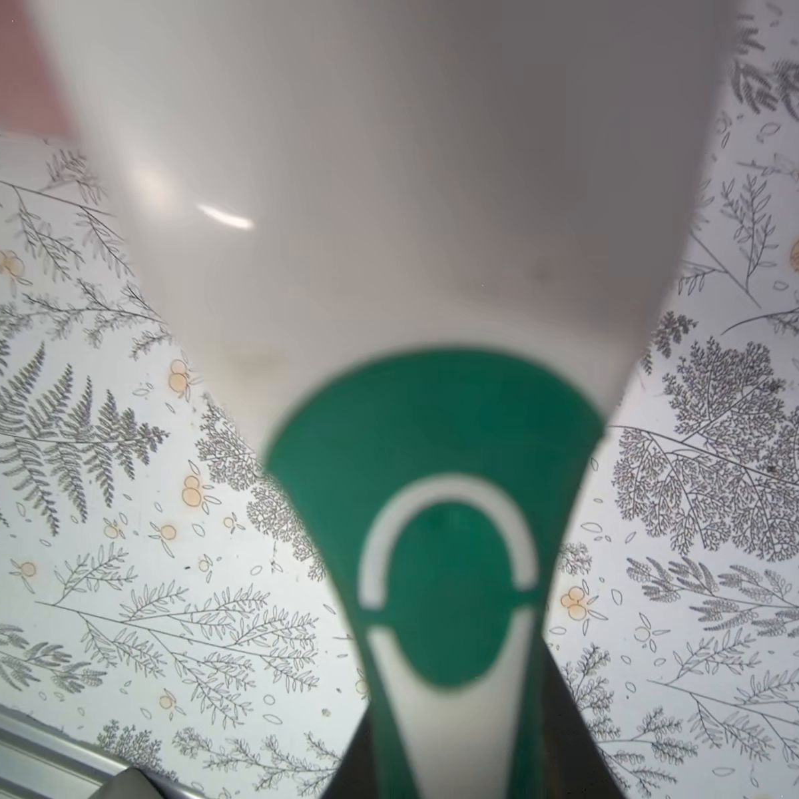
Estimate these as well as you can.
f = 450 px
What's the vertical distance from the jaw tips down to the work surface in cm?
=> around 14.7 centimetres
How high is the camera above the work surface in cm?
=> around 23.7 centimetres
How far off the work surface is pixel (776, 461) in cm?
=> around 0.0 centimetres
